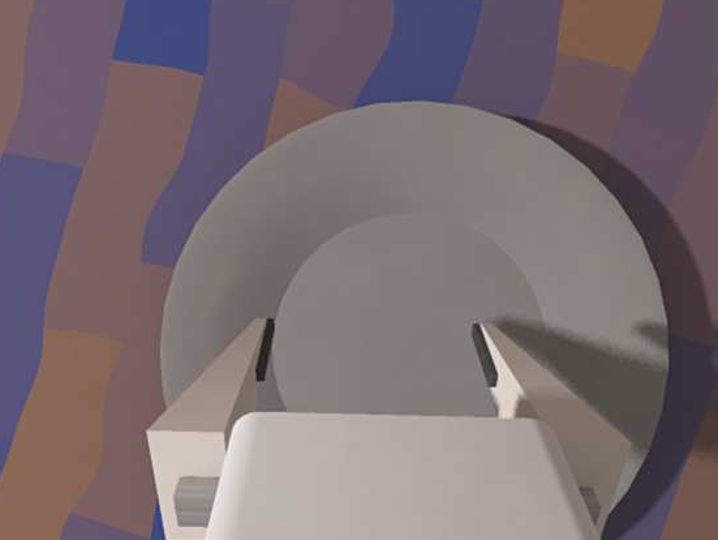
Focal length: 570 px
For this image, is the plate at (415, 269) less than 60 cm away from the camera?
Yes
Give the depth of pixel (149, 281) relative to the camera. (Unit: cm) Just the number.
24.0
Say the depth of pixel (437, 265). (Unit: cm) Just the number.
23.7
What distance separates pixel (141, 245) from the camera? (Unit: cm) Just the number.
23.8
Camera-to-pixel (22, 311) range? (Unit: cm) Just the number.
24.0
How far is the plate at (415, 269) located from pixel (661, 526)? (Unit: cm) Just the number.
15.2
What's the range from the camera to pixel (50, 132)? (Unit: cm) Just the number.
23.4
